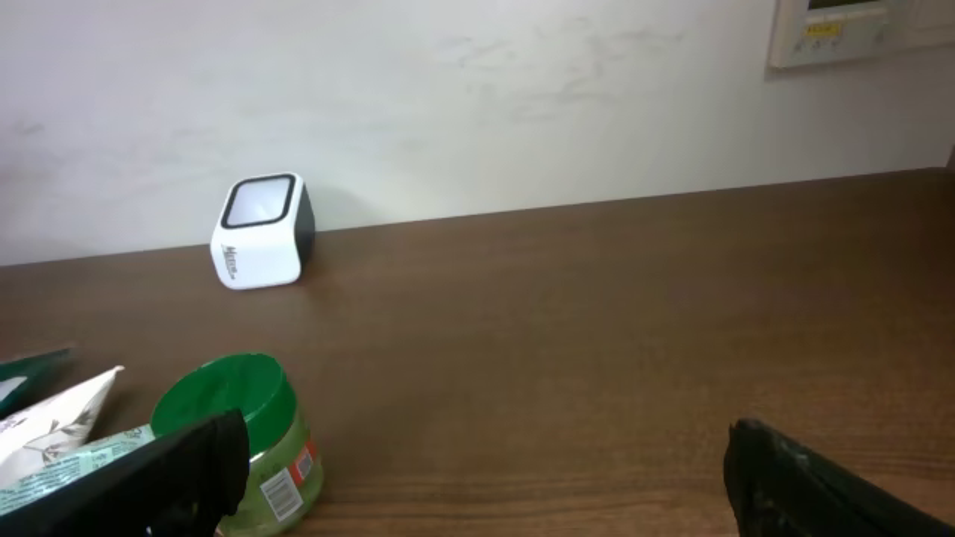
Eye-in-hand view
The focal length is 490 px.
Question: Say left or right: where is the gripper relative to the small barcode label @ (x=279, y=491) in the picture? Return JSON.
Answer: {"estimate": "right"}

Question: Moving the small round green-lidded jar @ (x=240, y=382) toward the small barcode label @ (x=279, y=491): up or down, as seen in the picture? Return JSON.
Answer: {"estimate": "down"}

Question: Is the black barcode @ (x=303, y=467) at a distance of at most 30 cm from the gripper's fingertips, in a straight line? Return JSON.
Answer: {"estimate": true}

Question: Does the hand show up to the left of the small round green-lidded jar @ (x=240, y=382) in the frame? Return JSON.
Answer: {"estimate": false}

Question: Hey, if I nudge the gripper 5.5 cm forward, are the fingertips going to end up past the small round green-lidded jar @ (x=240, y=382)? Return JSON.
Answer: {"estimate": false}

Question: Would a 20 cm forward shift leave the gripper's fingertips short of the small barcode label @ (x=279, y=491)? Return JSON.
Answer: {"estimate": false}

